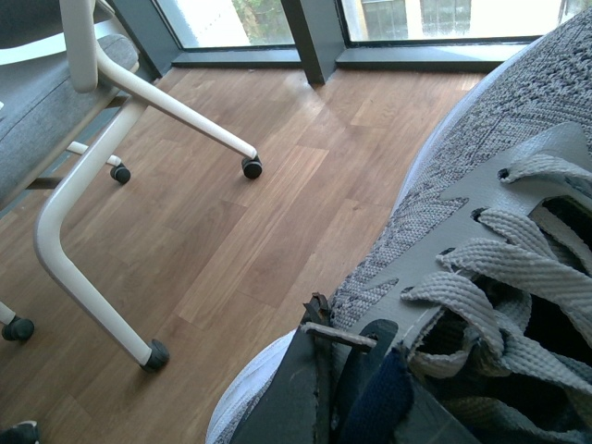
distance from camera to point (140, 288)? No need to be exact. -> approximately 879mm
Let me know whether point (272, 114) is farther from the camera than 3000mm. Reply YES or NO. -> NO
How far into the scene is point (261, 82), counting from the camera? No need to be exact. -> approximately 1367mm
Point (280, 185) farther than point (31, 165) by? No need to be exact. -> approximately 425mm
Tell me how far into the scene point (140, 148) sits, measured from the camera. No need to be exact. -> approximately 1337mm
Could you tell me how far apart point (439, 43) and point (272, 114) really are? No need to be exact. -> approximately 538mm
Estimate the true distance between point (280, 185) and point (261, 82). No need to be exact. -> approximately 614mm
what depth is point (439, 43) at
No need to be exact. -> approximately 1063mm
